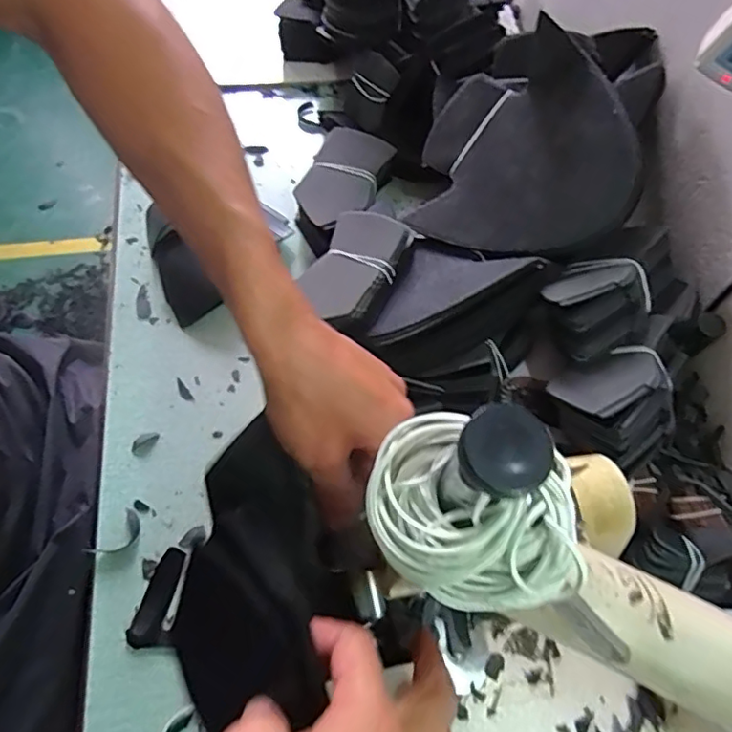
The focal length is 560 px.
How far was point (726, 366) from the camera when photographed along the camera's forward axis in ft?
1.61

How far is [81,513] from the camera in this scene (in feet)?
1.52

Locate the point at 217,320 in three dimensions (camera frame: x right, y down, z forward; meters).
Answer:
(-0.147, -0.045, 0.549)

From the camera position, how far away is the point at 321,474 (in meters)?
0.29

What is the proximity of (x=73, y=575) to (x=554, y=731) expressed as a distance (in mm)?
368

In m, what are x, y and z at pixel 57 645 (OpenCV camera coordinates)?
(-0.238, 0.215, 0.428)

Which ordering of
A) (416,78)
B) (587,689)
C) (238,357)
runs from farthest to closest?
(416,78) → (238,357) → (587,689)

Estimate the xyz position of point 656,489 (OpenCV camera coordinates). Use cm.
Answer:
(25.2, 10.7, 48.2)

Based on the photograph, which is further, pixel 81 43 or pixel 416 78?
pixel 416 78

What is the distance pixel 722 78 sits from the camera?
39.1 cm

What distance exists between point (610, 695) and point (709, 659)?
114mm

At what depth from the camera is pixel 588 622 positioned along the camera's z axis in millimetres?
189

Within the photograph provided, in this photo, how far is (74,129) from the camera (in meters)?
1.57

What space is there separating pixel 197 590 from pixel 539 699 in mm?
195

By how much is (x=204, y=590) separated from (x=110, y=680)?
22.5 cm

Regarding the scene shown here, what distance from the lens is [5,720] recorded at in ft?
1.31

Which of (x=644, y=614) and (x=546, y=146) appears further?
(x=546, y=146)

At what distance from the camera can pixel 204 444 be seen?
0.50 meters

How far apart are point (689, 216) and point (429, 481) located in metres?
0.47

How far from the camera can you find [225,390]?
0.52 meters

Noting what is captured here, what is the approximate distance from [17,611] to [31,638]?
0.075 feet

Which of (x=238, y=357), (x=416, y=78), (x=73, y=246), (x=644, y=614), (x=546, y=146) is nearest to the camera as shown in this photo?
(x=644, y=614)

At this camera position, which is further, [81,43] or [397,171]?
[397,171]
